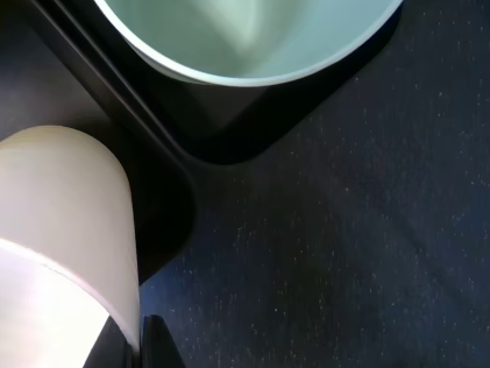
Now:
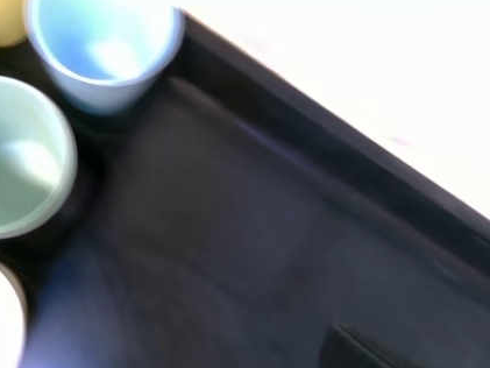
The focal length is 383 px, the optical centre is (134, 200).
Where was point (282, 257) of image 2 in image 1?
out of view
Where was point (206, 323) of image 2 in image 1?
[402, 316]
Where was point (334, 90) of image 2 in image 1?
out of view
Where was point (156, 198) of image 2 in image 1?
[415, 108]
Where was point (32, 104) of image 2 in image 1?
out of view
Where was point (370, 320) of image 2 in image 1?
out of view
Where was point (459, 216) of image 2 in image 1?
out of view
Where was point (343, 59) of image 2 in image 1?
out of view
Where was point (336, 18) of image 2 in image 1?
out of view
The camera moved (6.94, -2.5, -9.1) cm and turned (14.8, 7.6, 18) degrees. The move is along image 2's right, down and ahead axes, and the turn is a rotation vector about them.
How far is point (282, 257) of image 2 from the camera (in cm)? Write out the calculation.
Same point in image 1: out of view, so can't triangulate
Depth by eye ≈ 28.1 cm
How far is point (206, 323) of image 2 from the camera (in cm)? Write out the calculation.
Same point in image 1: (402, 316)
Lens distortion: small
Corrected for the turn = (402, 316) rotated by (-14.8, -7.6, -18) degrees = (388, 332)
Shift in x = 388 − 206 = 182 px
Pixels from centre = 388 − 134 = 254 px
Depth = (focal length × move right − pixels from centre × move ahead) / shift = (383 × 6.94 − 254 × (-9.1)) / 182 = (2658.02 − (-2311.4)) / 182 = 4969.42 / 182 = 27.3 cm
